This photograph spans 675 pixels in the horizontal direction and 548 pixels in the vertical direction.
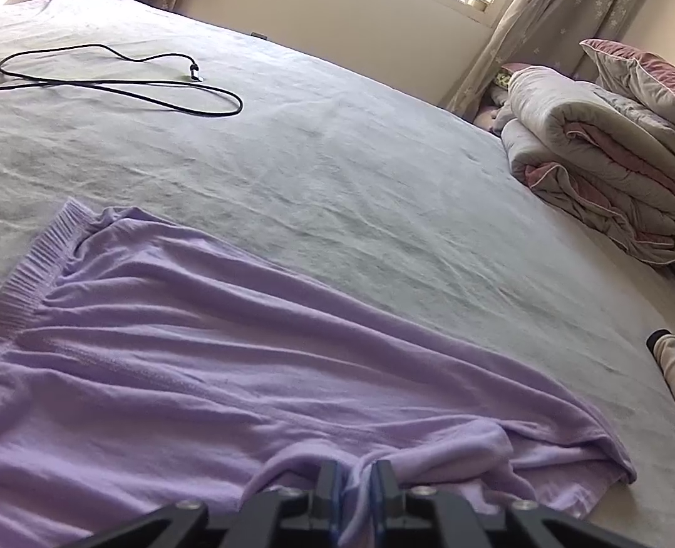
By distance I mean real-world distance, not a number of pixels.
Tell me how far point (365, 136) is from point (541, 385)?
52.3 cm

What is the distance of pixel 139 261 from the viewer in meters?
0.256

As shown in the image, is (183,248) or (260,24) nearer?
(183,248)

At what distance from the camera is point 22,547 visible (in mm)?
113

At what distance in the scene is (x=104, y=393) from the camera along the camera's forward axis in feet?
0.584

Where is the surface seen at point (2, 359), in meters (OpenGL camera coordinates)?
(-0.149, -0.030, -0.167)

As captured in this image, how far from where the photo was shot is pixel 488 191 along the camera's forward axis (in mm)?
755

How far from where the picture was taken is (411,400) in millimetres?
264

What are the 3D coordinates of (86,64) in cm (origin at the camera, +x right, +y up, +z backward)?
(-37.5, 33.6, -58.8)

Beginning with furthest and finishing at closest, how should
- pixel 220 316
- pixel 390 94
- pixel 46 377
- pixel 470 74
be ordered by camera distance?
1. pixel 470 74
2. pixel 390 94
3. pixel 220 316
4. pixel 46 377

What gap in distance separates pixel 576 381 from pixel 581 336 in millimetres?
99

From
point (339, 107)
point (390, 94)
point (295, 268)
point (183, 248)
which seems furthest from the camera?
point (390, 94)

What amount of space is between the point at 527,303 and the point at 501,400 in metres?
0.197

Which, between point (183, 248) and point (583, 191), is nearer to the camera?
point (183, 248)

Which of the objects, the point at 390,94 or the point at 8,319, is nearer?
the point at 8,319

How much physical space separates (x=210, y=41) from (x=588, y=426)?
1.108m

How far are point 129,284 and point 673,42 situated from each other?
230.5 cm

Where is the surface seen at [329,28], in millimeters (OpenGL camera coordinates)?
(-49, 1278, -2179)

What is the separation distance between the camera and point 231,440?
0.193 m

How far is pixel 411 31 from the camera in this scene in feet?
7.059

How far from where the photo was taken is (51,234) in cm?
22.9

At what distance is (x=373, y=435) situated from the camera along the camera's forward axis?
22.3 cm

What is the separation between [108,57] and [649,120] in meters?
1.110
